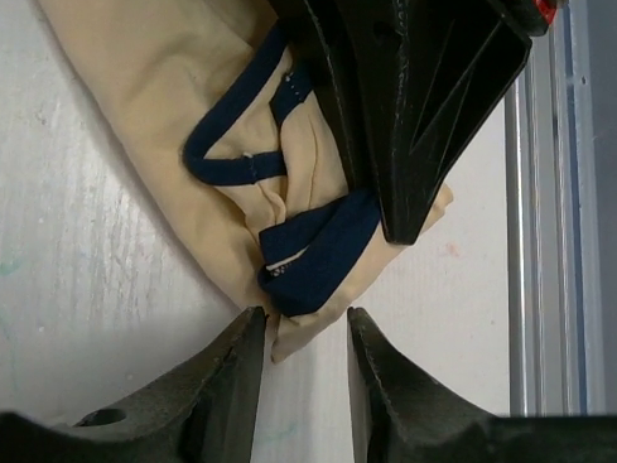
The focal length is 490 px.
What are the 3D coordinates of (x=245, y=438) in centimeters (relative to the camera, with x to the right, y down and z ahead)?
(-1.4, 4.6, 10.9)

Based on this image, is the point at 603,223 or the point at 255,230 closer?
the point at 255,230

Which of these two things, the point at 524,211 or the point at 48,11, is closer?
the point at 48,11

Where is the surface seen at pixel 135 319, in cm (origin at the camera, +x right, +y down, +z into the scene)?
(-4.9, 2.5, 14.2)

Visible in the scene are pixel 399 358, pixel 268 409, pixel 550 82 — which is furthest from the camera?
pixel 550 82

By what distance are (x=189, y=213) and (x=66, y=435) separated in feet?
0.356

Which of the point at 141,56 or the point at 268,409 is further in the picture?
the point at 268,409

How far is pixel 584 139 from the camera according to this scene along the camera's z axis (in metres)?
0.307

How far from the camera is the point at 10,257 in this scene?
0.413 feet

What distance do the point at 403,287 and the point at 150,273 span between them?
4.17 inches

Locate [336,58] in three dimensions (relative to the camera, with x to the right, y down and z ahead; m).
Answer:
(0.008, -0.051, 0.144)

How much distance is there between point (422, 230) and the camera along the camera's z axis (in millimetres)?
190

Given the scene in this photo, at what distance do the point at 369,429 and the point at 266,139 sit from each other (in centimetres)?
9.6

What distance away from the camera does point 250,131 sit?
15.1 cm

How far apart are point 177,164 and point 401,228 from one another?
7.6 cm

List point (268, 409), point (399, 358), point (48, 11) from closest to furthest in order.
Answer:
point (399, 358) < point (48, 11) < point (268, 409)

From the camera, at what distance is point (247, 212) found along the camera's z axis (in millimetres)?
151

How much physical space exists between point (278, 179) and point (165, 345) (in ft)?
0.197

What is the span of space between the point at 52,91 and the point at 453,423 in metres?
0.129

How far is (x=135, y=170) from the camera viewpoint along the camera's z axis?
0.146 metres

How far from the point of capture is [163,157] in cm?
14.2

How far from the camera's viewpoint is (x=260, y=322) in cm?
13.5

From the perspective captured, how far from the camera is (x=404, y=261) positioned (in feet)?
0.684
